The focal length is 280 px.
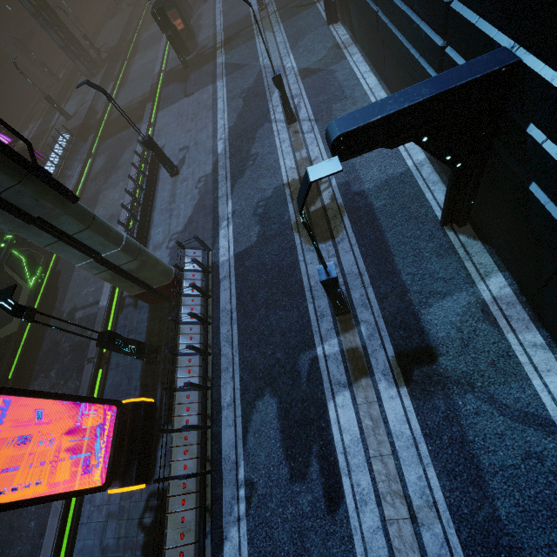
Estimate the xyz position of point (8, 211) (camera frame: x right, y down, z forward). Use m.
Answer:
(-6.95, -1.71, 7.16)

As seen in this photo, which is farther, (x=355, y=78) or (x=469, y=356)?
(x=355, y=78)

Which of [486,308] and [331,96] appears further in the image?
[331,96]

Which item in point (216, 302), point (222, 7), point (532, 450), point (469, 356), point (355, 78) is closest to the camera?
point (532, 450)

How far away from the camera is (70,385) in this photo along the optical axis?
44.7ft

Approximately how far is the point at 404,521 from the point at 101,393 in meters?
12.5

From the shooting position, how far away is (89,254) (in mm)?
8992

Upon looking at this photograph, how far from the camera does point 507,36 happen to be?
536 cm

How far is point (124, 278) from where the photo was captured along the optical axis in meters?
10.2

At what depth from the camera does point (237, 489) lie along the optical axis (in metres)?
7.96

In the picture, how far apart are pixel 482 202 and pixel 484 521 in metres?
7.96

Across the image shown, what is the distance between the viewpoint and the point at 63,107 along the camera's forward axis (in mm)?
32688

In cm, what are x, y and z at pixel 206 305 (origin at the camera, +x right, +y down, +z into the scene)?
(-290, 107, 1125)

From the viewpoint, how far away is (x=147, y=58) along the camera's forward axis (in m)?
33.4

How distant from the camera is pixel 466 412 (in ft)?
22.7

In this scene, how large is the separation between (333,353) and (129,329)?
9.14m

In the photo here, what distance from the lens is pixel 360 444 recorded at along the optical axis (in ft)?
24.4

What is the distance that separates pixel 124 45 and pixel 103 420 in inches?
1936

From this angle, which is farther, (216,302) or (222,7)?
(222,7)

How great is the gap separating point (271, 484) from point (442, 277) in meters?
7.83

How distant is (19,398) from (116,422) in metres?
2.77

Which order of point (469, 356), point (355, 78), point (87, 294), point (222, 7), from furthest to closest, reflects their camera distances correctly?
point (222, 7) → point (87, 294) → point (355, 78) → point (469, 356)

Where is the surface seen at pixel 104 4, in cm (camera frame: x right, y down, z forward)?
(-3587, -5627, 5725)
